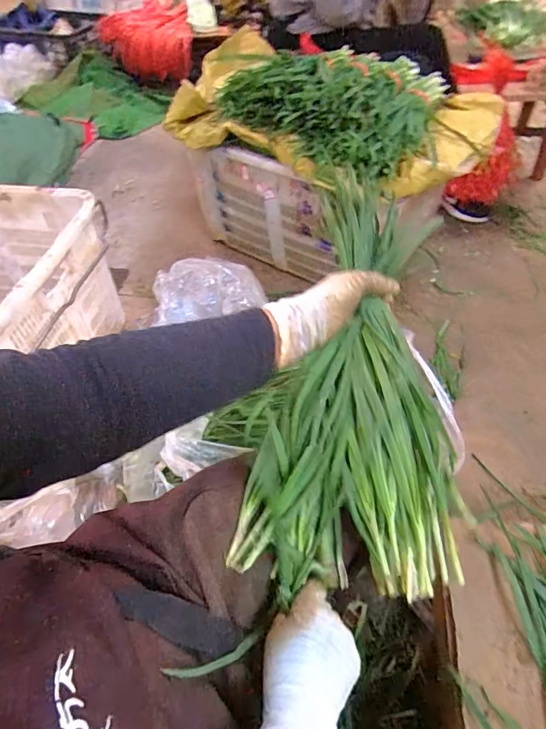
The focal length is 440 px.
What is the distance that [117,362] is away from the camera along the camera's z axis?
0.33 m

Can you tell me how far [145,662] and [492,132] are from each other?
1.26 m

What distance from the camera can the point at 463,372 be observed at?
108.5 cm

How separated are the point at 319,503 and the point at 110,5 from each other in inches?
98.39

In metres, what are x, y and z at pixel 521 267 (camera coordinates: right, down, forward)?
(0.751, -0.293, 1.317)

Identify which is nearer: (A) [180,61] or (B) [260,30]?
(B) [260,30]

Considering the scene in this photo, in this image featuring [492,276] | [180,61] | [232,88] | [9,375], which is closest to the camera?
[9,375]

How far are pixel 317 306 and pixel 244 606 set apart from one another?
30.4 centimetres

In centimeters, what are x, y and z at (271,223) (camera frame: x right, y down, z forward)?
(-0.5, -38.7, 119.7)

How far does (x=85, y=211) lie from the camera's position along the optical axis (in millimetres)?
899

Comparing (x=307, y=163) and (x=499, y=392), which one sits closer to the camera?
(x=307, y=163)

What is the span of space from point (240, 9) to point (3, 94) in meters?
1.09

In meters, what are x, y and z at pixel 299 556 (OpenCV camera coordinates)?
(0.026, 0.185, 0.421)

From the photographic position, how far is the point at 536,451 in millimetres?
980

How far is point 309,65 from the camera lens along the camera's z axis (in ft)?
3.26

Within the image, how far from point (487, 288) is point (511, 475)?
23.29 inches

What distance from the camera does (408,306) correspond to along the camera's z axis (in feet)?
4.01

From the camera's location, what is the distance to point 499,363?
1118 millimetres

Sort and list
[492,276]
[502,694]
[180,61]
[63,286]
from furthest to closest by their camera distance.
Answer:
[180,61] > [492,276] > [63,286] > [502,694]

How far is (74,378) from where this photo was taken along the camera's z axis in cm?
30.4

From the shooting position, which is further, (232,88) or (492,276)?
(492,276)

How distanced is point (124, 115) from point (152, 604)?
7.187ft

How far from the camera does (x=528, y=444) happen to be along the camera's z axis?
989 mm
